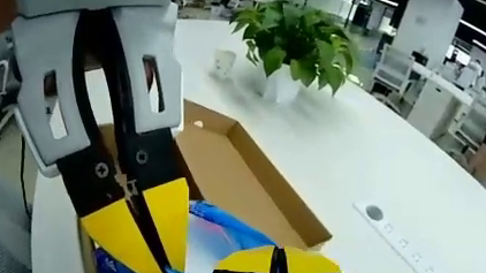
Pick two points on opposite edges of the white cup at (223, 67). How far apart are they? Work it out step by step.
Real size ≈ 9.6 cm
Edge pixels: (223, 79), (225, 50)
Apparent size = √((225 - 223)² + (79 - 50)²) = 29 px
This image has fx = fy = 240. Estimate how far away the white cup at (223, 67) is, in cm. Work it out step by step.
Distance = focal length × real size / apparent size = 240 × 9.6 / 29 = 79.4 cm
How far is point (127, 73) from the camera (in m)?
0.08
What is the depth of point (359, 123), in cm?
77.5
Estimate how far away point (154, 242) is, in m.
0.09
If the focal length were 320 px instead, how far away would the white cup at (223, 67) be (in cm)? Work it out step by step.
Distance = focal length × real size / apparent size = 320 × 9.6 / 29 = 105.9 cm
